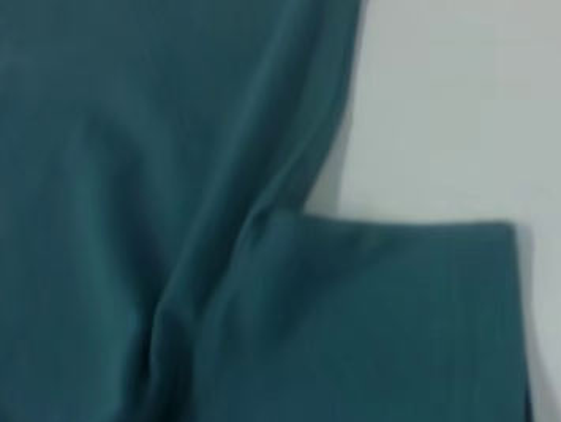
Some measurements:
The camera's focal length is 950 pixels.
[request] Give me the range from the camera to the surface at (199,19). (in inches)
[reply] 14.5 inches
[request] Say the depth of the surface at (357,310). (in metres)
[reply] 0.282 metres
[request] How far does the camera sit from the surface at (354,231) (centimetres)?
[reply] 29.3 centimetres
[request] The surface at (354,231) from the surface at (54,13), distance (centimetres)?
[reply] 17.2 centimetres
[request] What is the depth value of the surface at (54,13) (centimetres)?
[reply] 39.4 centimetres
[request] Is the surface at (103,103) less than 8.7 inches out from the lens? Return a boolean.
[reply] False
